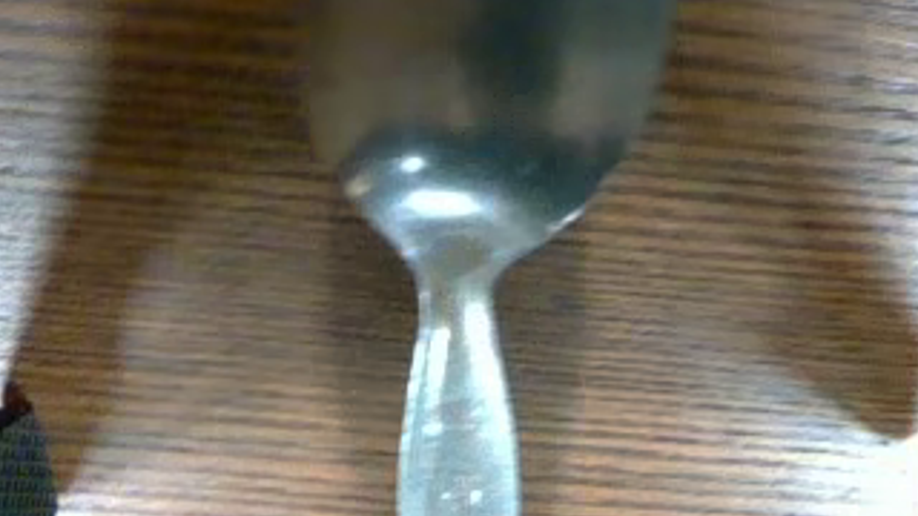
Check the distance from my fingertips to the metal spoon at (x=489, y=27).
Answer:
around 0.050 meters
